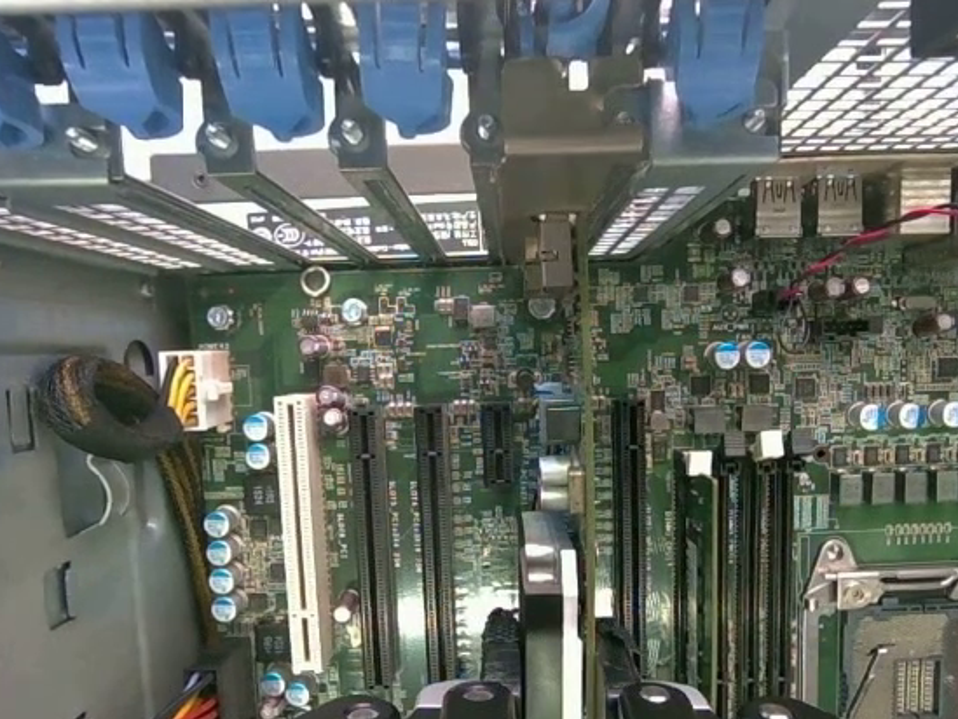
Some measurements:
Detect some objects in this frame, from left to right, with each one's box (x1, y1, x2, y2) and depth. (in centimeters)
1. blue plastic latch: [56, 14, 183, 140], 9.0 cm
2. cylindrical capacitor: [202, 504, 243, 539], 21.3 cm
3. cylindrical capacitor: [206, 536, 244, 567], 21.4 cm
4. blue plastic latch: [209, 3, 325, 141], 8.9 cm
5. cylindrical capacitor: [211, 590, 248, 623], 21.6 cm
6. cylindrical capacitor: [243, 412, 274, 442], 21.1 cm
7. white pci slot: [274, 394, 332, 674], 20.9 cm
8. black pcie slot: [349, 408, 398, 688], 21.8 cm
9. blue plastic latch: [352, 2, 454, 138], 9.1 cm
10. black pcie slot: [414, 407, 457, 682], 21.7 cm
11. black pcie slot: [611, 400, 647, 672], 21.5 cm
12. blue plastic latch: [667, 0, 764, 127], 9.1 cm
13. cylindrical capacitor: [705, 342, 740, 372], 21.3 cm
14. cylindrical capacitor: [846, 401, 885, 433], 21.7 cm
15. cylindrical capacitor: [886, 401, 923, 431], 21.6 cm
16. cylindrical capacitor: [913, 312, 956, 337], 21.2 cm

